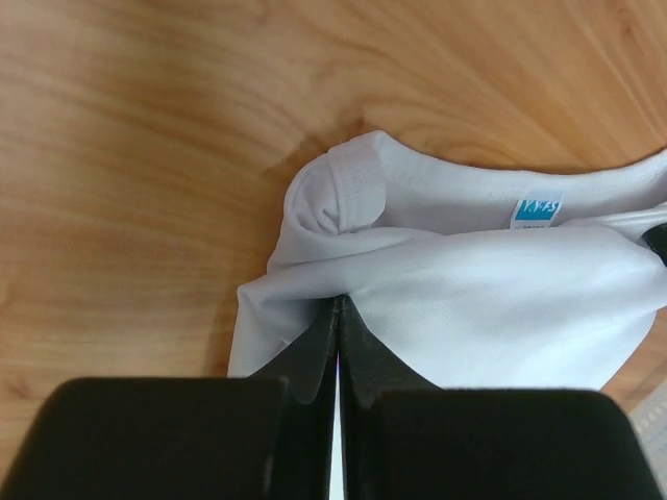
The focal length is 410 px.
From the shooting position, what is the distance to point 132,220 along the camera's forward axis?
0.347 ft

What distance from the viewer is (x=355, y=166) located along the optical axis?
0.393 feet

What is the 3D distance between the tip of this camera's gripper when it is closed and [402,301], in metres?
0.025

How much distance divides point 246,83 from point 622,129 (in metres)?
0.163

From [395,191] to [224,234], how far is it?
5.7cm

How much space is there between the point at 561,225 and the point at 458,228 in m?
0.059

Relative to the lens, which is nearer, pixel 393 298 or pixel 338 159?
pixel 338 159

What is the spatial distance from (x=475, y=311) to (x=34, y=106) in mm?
159

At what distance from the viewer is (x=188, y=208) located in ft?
0.362

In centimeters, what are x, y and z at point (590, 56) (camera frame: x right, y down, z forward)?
(8.8, -6.9, 14.2)

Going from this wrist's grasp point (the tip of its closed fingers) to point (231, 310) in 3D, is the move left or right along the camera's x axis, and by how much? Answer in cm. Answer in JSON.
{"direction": "left", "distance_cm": 3.6}

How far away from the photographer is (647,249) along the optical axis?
0.212m

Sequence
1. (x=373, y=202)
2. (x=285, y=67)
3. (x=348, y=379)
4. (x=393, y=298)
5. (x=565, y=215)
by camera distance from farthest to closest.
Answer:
(x=565, y=215) > (x=393, y=298) > (x=373, y=202) > (x=285, y=67) > (x=348, y=379)

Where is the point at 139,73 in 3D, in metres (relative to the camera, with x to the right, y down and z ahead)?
(-0.044, -0.039, 0.088)

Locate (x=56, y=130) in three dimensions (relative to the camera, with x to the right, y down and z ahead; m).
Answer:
(-0.062, -0.027, 0.088)

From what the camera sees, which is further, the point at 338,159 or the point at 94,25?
the point at 338,159

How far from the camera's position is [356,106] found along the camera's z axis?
0.115 m

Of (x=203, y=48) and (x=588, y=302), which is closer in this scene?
(x=203, y=48)

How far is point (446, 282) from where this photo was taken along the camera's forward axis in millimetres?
155

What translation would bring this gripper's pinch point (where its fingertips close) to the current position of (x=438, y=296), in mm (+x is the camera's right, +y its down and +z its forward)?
(39, -4, 9)

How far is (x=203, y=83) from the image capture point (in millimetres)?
95

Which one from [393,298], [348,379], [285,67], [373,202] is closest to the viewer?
[348,379]

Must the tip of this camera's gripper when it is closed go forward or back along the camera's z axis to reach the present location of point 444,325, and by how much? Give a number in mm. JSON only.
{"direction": "forward", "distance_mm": 20}

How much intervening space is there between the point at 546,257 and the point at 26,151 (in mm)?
178

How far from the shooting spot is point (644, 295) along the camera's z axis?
0.209 m

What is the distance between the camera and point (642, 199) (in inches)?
7.93
